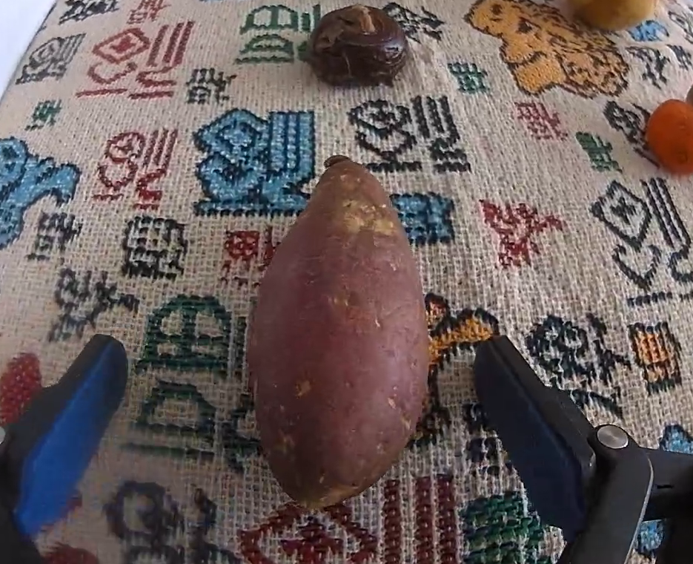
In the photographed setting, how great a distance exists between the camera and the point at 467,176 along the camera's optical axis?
0.494 ft

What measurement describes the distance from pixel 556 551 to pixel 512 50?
20.2 cm

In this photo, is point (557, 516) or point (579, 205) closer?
point (557, 516)

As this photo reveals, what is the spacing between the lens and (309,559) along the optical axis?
3.81 inches

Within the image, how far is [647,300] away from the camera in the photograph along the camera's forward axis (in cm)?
13.1

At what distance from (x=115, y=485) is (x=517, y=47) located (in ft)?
0.775

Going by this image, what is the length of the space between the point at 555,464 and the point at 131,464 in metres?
0.098

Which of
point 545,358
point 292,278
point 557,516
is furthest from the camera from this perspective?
point 545,358

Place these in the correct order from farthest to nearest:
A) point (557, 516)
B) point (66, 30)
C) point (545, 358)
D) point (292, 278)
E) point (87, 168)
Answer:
point (66, 30)
point (87, 168)
point (545, 358)
point (292, 278)
point (557, 516)

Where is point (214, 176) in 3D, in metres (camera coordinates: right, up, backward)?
(-0.044, 0.035, -0.147)

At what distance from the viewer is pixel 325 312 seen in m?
0.088

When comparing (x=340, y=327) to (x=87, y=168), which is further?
(x=87, y=168)

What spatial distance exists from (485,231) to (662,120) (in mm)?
104

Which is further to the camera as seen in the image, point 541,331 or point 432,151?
point 432,151

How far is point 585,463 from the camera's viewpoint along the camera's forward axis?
7.0 cm

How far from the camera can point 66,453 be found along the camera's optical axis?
7.4cm

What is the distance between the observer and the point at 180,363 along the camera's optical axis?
0.117 metres

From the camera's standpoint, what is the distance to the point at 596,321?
12.8 cm

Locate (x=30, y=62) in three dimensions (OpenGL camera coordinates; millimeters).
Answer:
(-165, 110, -177)

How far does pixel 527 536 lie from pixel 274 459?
0.233 feet

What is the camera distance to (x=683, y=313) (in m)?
0.130

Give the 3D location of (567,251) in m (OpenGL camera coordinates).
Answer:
(0.073, 0.008, -0.139)

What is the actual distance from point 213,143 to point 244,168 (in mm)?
17
